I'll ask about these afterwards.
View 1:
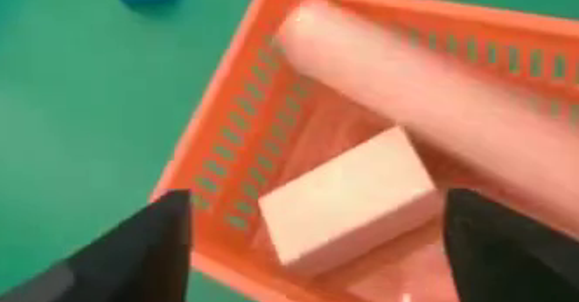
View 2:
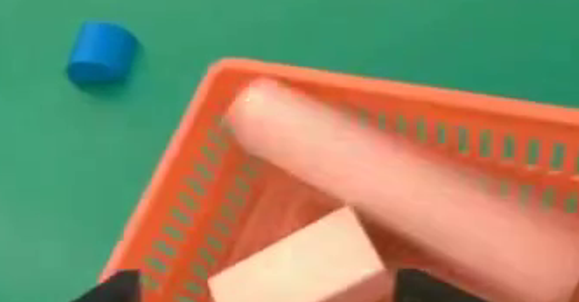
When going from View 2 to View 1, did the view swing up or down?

down

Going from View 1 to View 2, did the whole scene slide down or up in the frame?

down

